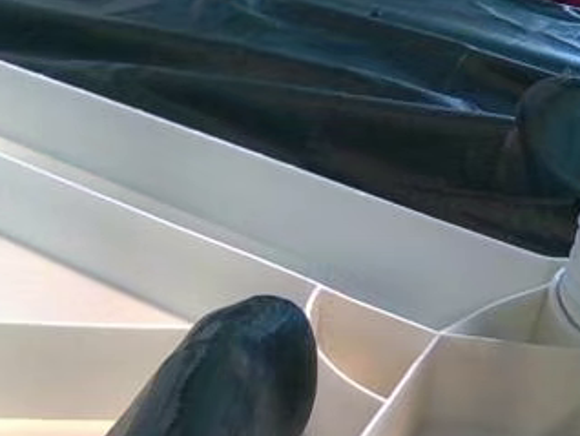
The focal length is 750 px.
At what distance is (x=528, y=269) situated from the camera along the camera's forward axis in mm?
199

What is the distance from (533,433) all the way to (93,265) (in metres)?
0.14

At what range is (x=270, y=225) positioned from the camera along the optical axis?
0.25 metres

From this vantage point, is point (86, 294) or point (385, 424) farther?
point (86, 294)

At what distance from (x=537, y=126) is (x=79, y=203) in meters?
0.14

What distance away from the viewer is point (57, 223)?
245mm

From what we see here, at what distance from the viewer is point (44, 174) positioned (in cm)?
24.7

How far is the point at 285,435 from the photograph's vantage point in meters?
0.09

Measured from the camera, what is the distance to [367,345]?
185mm

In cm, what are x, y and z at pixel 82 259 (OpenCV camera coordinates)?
(-6.2, 1.4, 23.8)

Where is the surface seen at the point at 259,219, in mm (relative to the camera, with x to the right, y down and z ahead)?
(-9, 1, 249)

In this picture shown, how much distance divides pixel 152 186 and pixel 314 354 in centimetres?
18.0

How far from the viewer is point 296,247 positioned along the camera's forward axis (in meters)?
0.24

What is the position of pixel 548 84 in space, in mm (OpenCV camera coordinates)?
(55, -28, 155)

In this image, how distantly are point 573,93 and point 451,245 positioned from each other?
0.07 meters

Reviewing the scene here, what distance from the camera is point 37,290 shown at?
0.23 metres

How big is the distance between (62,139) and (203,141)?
2.66 inches

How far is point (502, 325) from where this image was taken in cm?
18.7

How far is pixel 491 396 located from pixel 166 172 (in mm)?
141
